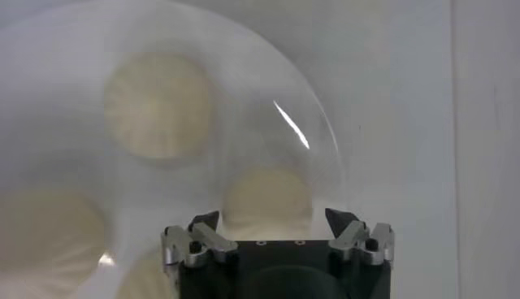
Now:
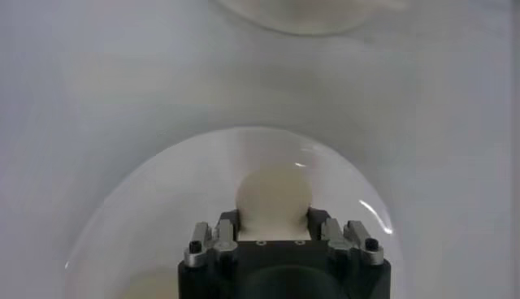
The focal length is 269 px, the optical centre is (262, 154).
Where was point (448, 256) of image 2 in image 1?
[390, 158]
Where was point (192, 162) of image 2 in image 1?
[63, 42]
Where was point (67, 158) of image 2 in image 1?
out of view
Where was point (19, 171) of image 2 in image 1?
out of view
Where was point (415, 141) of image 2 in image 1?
[349, 34]
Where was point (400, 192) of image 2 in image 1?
[336, 90]
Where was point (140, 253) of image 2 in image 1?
[9, 163]
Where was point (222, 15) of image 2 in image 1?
out of view
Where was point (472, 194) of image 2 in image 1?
[412, 93]
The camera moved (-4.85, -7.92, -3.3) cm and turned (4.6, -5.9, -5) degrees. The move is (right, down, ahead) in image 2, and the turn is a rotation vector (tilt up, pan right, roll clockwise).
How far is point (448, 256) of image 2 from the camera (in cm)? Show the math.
In image 1: (390, 158)
Lens distortion: small
Corrected for the turn = (390, 158) rotated by (-4.6, 5.9, 5) degrees = (425, 194)
Parallax in y = 194 - 256 = -62 px
Pixels from centre = 194 - 154 = 40 px
Depth = (focal length * move down - pixels from centre * move ahead) / parallax = (269 * (-7.92) - 40 * (-3.3)) / (-62) = (-2130.48 - (-132)) / (-62) = -1998.48 / (-62) = 32.2 cm
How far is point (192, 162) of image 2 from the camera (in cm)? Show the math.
In image 1: (63, 42)
Lens distortion: small
Corrected for the turn = (63, 42) rotated by (-4.6, 5.9, 5) degrees = (116, 59)
Parallax in y = 59 - 162 = -103 px
Pixels from centre = 59 - 154 = -95 px
Depth = (focal length * move down - pixels from centre * move ahead) / parallax = (269 * (-7.92) - (-95) * (-3.3)) / (-103) = (-2130.48 - 313.5) / (-103) = -2443.98 / (-103) = 23.7 cm
